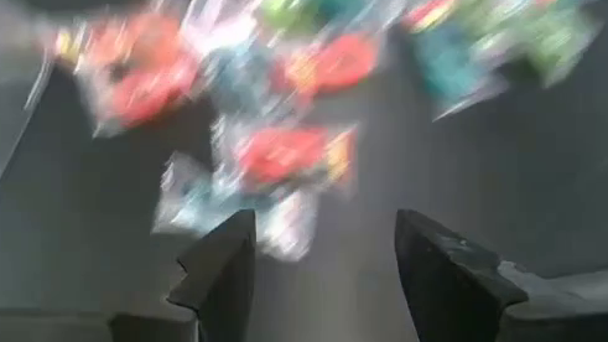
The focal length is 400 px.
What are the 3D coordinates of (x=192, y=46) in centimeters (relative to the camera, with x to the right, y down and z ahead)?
(-5.5, -6.1, 19.5)

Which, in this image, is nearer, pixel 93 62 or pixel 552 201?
pixel 93 62

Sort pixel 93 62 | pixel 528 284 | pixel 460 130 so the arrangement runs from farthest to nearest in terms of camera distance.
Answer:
pixel 460 130
pixel 93 62
pixel 528 284

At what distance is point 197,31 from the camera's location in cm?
19.7

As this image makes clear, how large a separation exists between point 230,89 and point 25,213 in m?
0.122

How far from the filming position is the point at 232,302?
79 mm

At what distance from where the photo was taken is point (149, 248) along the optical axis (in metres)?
0.207

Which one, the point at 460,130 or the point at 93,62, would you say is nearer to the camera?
the point at 93,62

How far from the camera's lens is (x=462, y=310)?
2.89 inches

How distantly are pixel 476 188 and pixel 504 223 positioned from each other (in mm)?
26

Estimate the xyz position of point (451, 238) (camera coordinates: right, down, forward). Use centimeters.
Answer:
(3.2, 1.5, 8.9)

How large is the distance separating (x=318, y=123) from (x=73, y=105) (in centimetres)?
12.6

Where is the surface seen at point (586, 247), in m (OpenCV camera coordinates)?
(0.160, 0.043, 0.236)

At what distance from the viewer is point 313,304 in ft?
0.719

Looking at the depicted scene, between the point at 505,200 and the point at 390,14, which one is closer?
the point at 390,14

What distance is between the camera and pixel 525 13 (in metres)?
0.214

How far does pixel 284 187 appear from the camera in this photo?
213 mm

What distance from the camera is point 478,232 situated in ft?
0.749

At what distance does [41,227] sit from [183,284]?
0.176 metres

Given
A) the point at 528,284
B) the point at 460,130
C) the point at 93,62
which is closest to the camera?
the point at 528,284

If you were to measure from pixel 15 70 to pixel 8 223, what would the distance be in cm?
7.8

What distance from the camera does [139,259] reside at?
206 millimetres
